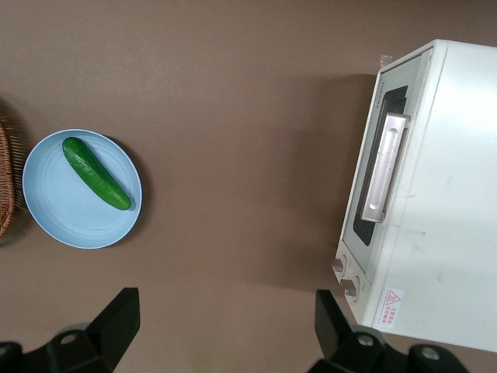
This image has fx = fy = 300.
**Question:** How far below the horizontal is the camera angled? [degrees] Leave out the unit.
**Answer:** 80

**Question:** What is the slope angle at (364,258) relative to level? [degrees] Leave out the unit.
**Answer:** 87

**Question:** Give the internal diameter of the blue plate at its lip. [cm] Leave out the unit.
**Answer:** 21.8

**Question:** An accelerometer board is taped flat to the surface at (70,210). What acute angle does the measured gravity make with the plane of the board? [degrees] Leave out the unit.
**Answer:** 89

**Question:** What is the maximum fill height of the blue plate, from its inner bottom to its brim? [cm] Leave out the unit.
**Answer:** 1.6

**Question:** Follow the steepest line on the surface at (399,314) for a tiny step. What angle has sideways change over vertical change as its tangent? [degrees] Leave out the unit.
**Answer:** 90

